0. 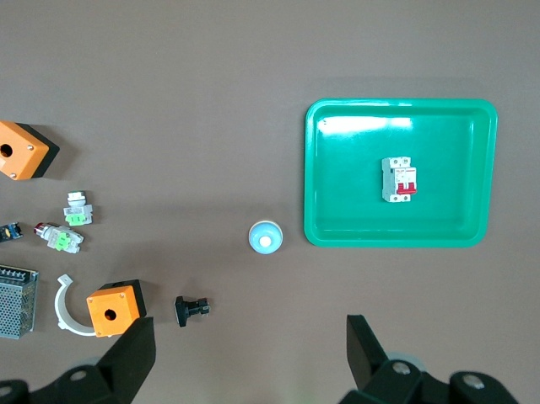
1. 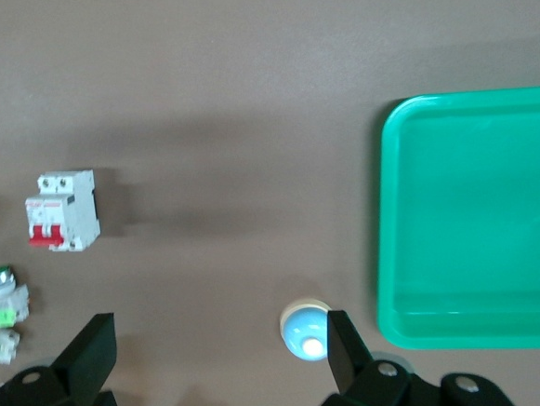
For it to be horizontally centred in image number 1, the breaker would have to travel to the right.
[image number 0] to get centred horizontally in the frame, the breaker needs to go left.
